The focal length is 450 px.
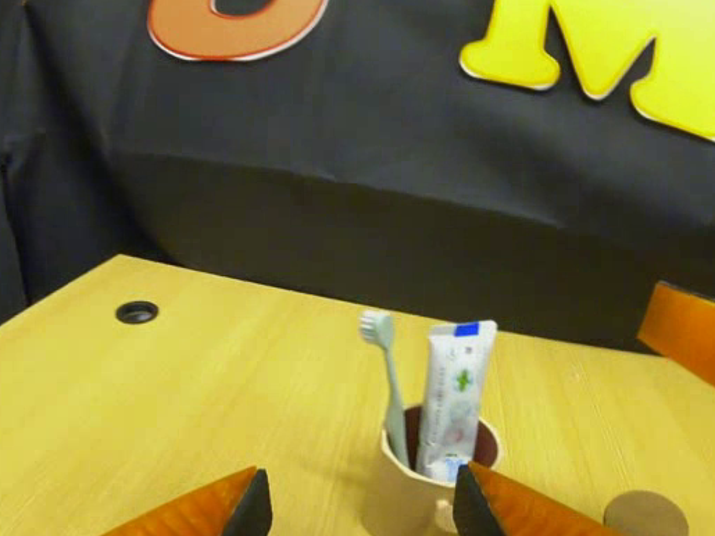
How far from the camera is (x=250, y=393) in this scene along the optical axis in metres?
0.365

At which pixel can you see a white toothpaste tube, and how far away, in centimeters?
(450, 402), 22.0 centimeters

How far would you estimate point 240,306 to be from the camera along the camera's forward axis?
50.7 centimetres

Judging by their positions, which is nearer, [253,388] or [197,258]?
[253,388]

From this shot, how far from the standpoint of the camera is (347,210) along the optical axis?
50.0cm

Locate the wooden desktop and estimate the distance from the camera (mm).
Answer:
(74, 422), 283 mm

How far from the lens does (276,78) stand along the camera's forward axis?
467 mm

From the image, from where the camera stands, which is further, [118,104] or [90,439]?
[118,104]

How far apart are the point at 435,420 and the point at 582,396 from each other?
0.267 m

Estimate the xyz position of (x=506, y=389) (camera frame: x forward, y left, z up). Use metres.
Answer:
(0.403, -0.146, -0.134)

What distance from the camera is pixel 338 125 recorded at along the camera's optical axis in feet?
1.542

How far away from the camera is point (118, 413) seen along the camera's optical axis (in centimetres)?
30.8

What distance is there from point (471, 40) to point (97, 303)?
539 mm

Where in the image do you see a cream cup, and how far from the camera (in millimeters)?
[400,499], 206 millimeters

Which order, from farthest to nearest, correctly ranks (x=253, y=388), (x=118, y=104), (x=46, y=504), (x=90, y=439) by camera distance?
(x=118, y=104)
(x=253, y=388)
(x=90, y=439)
(x=46, y=504)

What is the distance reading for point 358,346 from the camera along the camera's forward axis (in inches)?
18.13

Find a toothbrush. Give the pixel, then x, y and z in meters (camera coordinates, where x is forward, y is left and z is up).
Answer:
[396, 422], at (0.227, -0.021, -0.095)

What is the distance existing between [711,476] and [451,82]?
53.5 cm

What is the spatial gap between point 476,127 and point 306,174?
19.7cm

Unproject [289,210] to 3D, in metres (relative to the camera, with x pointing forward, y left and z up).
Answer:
(0.515, 0.080, 0.077)

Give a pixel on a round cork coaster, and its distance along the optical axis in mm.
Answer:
[646, 517], 238 mm

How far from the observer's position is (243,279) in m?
0.577
